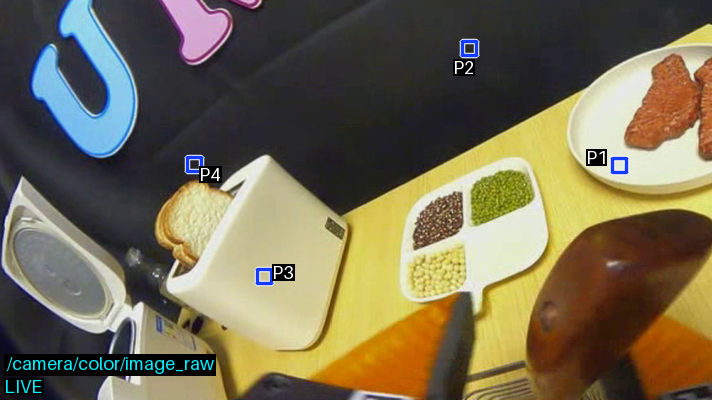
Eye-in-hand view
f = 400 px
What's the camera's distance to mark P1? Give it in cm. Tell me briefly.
It's 27.6 cm away.
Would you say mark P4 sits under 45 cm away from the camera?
No
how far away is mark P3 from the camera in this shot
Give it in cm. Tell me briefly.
Around 39.9 cm.
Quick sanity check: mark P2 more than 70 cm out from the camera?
No
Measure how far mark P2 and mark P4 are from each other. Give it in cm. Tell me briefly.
I get 52.6 cm.
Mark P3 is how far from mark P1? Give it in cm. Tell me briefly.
Roughly 36.5 cm.
